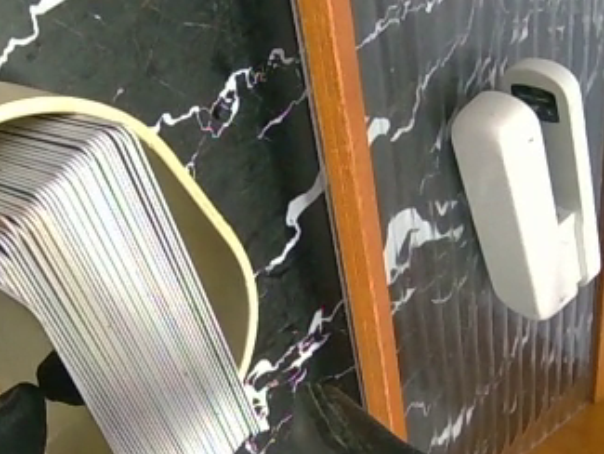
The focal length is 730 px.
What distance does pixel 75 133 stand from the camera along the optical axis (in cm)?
12.6

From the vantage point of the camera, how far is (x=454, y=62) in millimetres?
278

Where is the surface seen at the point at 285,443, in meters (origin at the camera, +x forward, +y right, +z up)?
(0.276, -0.006, -0.083)

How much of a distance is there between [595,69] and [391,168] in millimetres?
121

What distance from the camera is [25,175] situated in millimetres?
122

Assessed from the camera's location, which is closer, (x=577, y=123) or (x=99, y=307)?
(x=99, y=307)

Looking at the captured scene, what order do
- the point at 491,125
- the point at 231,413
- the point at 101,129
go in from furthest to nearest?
the point at 491,125, the point at 231,413, the point at 101,129

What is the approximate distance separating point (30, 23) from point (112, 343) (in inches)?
3.17

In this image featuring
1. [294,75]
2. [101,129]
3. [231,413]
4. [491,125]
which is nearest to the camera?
[101,129]

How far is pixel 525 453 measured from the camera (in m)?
0.409

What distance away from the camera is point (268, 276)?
24.4 centimetres

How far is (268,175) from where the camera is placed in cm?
23.2

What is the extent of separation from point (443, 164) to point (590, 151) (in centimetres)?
8.9

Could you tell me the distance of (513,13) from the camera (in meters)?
0.293

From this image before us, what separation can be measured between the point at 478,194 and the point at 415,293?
0.046 metres

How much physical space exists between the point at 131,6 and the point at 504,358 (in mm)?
266

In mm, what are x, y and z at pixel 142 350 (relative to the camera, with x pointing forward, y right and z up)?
(138, -31, -24)

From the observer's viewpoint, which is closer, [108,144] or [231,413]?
[108,144]

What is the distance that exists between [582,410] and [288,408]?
226mm

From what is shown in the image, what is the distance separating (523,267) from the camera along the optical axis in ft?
0.982

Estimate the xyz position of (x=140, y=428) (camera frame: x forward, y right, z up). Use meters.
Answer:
(0.142, -0.033, -0.041)

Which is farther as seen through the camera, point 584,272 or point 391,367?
point 584,272

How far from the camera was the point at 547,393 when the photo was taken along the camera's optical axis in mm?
414
